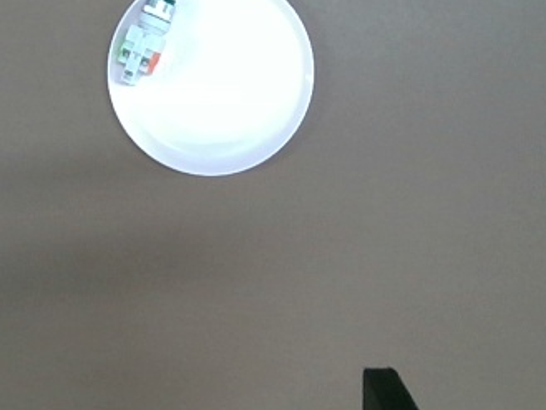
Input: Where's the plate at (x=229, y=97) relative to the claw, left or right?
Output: Right!
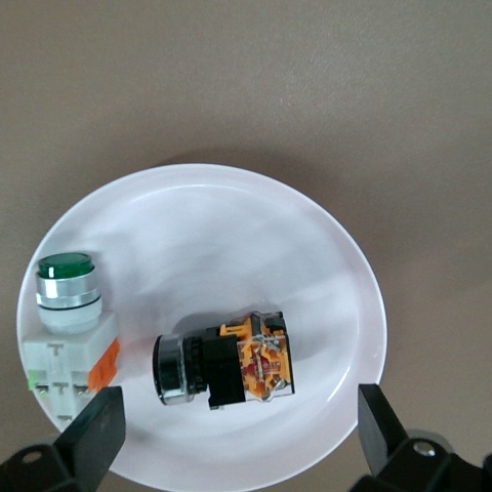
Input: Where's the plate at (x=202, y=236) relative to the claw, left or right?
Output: Left!
